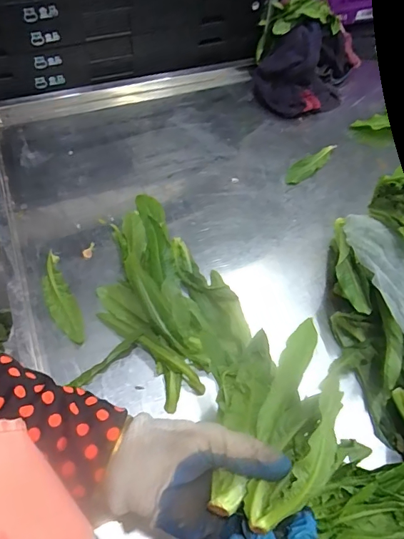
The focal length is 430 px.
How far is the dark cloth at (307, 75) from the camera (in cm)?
82.2
